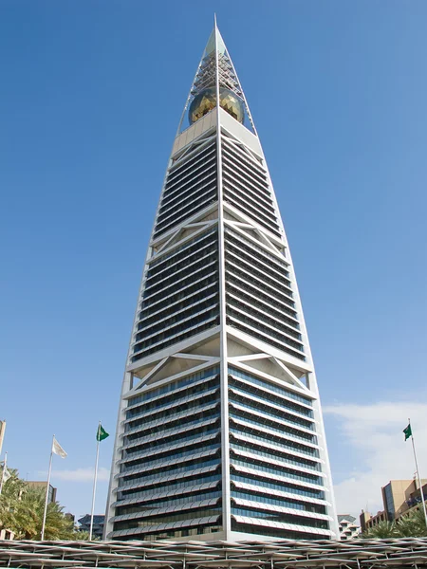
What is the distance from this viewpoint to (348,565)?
34.0 metres

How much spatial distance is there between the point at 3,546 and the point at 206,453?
4580 centimetres

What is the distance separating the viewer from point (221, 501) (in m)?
74.2

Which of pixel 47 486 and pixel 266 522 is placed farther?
pixel 266 522

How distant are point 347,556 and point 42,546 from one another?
59.5 feet

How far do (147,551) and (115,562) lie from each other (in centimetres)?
202

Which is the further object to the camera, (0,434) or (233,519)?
(233,519)

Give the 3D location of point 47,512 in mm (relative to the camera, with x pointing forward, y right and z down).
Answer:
(64938, -19445, 26800)

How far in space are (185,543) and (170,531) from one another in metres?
48.6

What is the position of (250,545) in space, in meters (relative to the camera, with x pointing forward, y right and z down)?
(34.25, 2.32, 16.19)

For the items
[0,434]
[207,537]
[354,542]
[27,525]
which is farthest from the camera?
[207,537]

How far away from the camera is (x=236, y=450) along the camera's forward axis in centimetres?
7806

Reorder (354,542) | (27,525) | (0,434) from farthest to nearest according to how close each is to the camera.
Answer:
(27,525), (0,434), (354,542)

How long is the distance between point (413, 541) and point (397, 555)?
1419 millimetres

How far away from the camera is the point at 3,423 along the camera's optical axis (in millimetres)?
47969

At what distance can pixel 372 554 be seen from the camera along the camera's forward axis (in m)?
32.1

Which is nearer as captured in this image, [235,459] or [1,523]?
[1,523]

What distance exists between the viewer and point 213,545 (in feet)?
129

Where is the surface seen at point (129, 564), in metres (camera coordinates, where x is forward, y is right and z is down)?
(33.09, -5.03, 16.78)

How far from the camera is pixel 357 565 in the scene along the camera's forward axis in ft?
111

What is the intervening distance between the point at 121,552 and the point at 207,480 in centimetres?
4256

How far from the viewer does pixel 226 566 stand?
110 feet

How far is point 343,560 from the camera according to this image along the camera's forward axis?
32281mm
